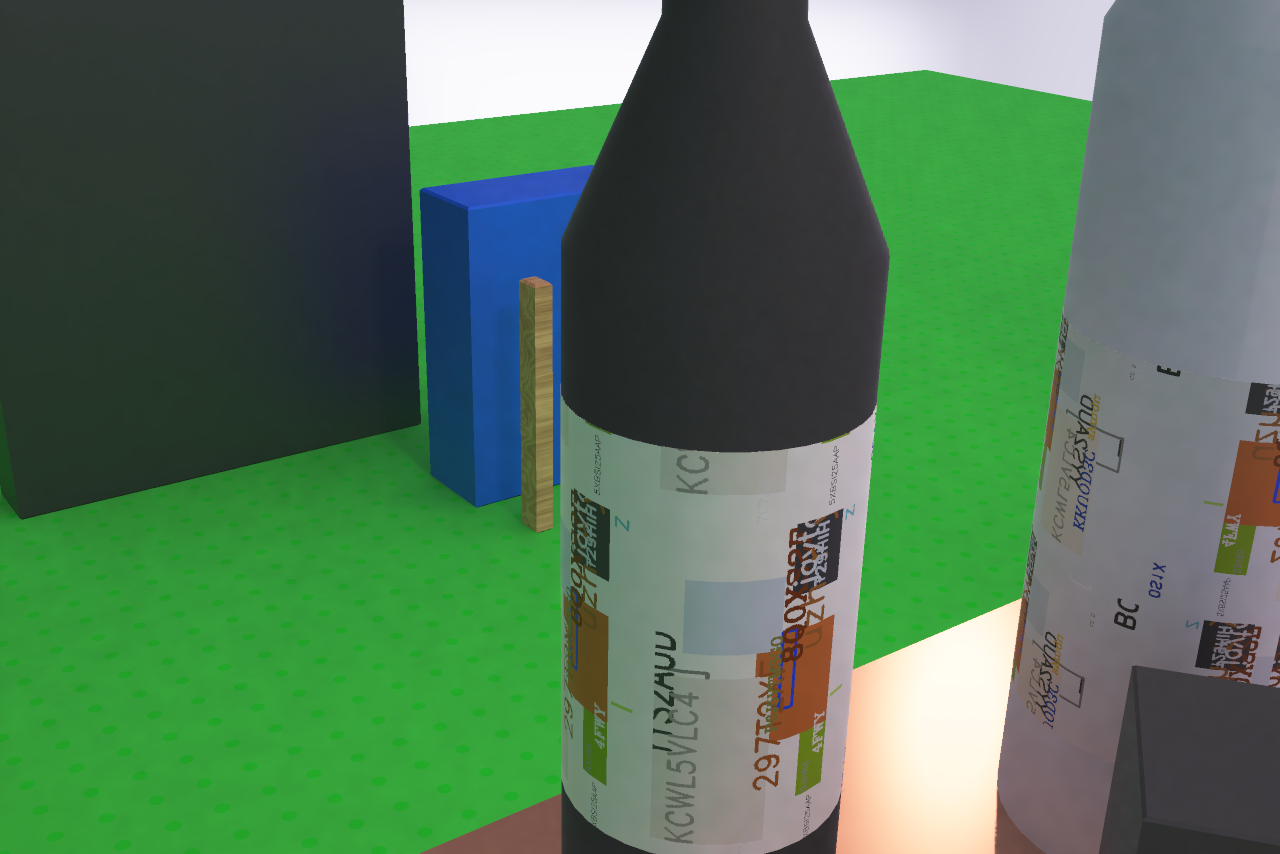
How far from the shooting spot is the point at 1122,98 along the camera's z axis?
349mm

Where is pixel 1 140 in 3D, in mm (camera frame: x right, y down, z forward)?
(-900, -404, 2025)

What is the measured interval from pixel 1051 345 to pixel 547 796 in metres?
1.860

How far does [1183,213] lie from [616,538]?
15.4cm

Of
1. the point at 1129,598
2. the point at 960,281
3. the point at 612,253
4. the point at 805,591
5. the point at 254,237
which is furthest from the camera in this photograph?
the point at 960,281

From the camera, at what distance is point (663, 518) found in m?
0.321

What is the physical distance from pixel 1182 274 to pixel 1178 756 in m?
0.114

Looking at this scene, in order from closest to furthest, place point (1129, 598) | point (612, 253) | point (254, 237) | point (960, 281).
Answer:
point (612, 253) < point (1129, 598) < point (254, 237) < point (960, 281)

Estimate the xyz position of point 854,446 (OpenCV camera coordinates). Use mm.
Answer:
(49, 4, 328)

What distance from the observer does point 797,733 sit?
0.348 metres

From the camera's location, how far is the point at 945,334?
10.280ft

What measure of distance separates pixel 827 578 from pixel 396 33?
2148 mm

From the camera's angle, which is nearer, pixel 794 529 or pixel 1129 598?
pixel 794 529

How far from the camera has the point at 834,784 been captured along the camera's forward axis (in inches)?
14.56

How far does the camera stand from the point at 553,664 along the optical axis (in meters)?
1.873

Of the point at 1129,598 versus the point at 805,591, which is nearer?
the point at 805,591

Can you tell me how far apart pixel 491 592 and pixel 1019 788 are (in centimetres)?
165.4

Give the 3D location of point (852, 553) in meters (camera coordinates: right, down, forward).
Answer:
(0.051, 0.030, 0.342)

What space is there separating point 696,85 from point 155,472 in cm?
218.2

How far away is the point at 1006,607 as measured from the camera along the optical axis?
21.80 inches

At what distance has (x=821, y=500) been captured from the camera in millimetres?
325

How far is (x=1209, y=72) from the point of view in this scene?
0.327 meters
